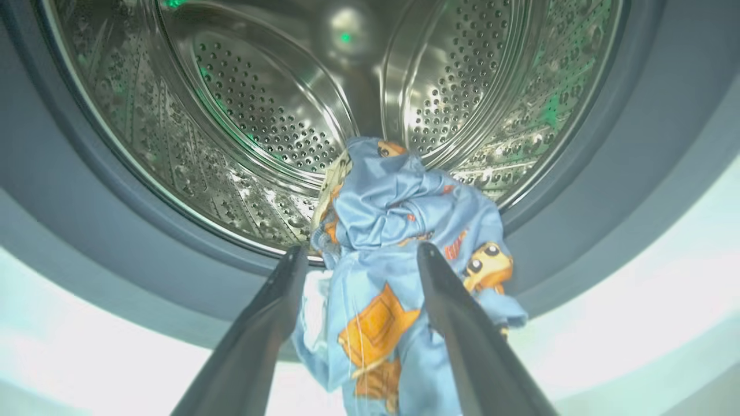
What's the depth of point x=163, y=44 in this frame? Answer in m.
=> I'd estimate 0.361 meters.
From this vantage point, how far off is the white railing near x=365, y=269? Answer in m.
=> The camera can't see the white railing from here.
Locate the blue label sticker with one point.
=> This image doesn't seem to have a blue label sticker in it.
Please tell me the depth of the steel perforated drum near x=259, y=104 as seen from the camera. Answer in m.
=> Maybe 0.428 meters.
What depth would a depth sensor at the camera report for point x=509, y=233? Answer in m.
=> Depth: 0.188 meters.
